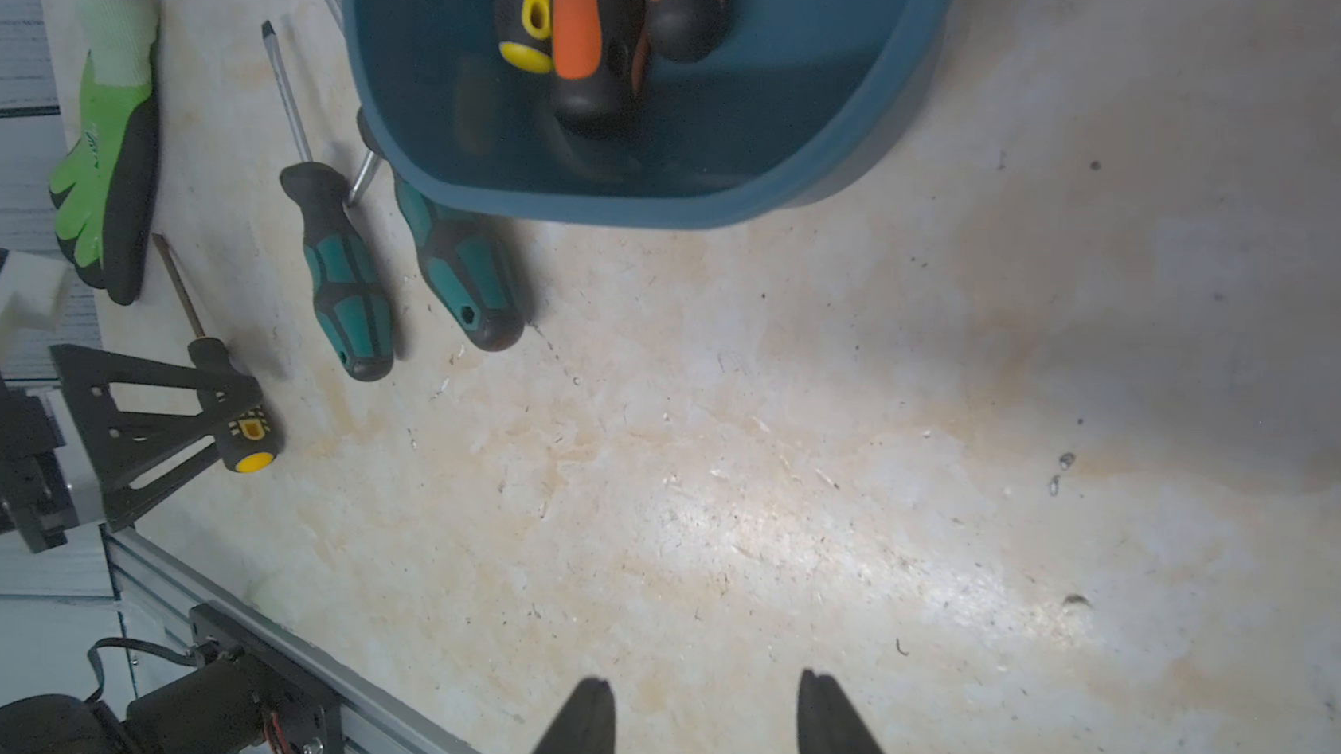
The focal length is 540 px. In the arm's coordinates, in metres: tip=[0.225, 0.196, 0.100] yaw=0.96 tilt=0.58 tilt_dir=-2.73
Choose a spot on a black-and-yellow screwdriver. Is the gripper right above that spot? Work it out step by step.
Black-and-yellow screwdriver: at (248, 442)
Where the gripper would land: (847, 506)
Gap right in the image ≈ -0.365 m
Gap up in the image ≈ -0.027 m, ignoring height (the point only appears above the landing spot because of the viewpoint)
Image right, in the arm's axes = (cos(yaw), sin(yaw)) = (cos(0.96), sin(0.96)) = (0.574, 0.819)
Image up, in the arm's axes = (-sin(yaw), cos(yaw)) = (-0.819, 0.574)
Move = gap right × image right + gap up × image up = -0.365 × (0.574, 0.819) + (-0.027) × (-0.819, 0.574) = (-0.187, -0.314) m
Target = tip + move = (0.225, 0.196) + (-0.187, -0.314) = (0.038, -0.118) m
Length of the move = √((-0.187)² + (-0.314)²) = 0.365 m
Lined up (within 0.02 m)? 0.365 ≥ 0.02, so no
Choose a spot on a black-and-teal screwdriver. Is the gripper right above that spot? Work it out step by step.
Black-and-teal screwdriver: at (354, 313)
Where the gripper would land: (847, 506)
Gap right in the image ≈ -0.221 m
Gap up in the image ≈ 0.051 m
Image right, in the arm's axes = (cos(yaw), sin(yaw)) = (cos(0.96), sin(0.96)) = (0.574, 0.819)
Image up, in the arm's axes = (-sin(yaw), cos(yaw)) = (-0.819, 0.574)
Move = gap right × image right + gap up × image up = -0.221 × (0.574, 0.819) + 0.051 × (-0.819, 0.574) = (-0.169, -0.152) m
Target = tip + move = (0.225, 0.196) + (-0.169, -0.152) = (0.056, 0.044) m
Length of the move = √((-0.169)² + (-0.152)²) = 0.227 m
Lined up (within 0.02 m)? 0.227 ≥ 0.02, so no
